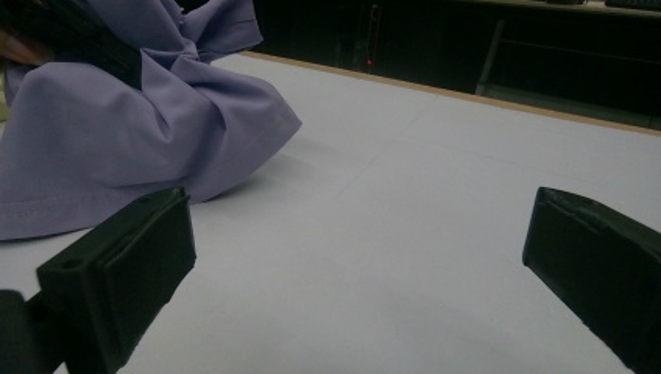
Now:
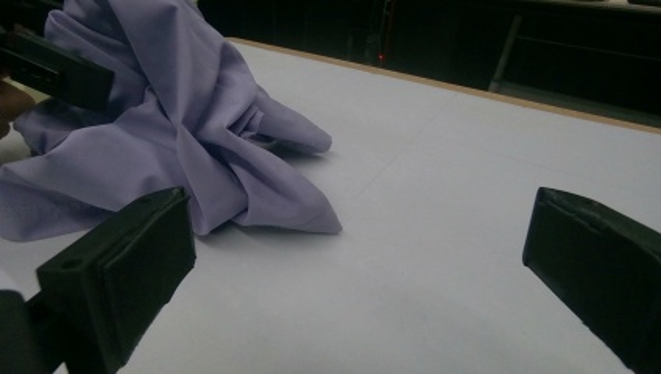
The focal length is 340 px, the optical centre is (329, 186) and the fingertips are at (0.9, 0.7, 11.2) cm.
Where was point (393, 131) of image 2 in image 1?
[374, 133]
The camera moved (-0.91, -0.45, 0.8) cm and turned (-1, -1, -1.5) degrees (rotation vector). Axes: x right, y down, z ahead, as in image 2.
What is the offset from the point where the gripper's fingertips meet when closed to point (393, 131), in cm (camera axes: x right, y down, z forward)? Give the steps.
Match in image 1: (374, 133)
Lens distortion: small
Corrected for the turn = (374, 133) rotated by (1, 1, 1.5) degrees = (382, 128)
Shift in x = 382 - 393 = -11 px
Pixels from centre = 382 - 329 = 53 px
Depth = (focal length * move right - pixels from centre * move ahead) / shift = (340 * (-0.91) - 53 * 0.8) / (-11) = (-309.4 - 42.4) / (-11) = -351.8 / (-11) = 32.0 cm
Right of the camera = (x - centre x) * depth / focal length = (393 - 329) * 32.0 / 340 = 6.0 cm
Down from the camera = (y - centre y) * depth / focal length = (131 - 186) * 32.0 / 340 = -5.2 cm
From the fingertips = (right, down, depth) - fingertips = (6.0, -5.2, 32.0) - (0.9, 0.7, 11.2) = (5.1, -5.9, 20.8) cm
Between the fingers? no
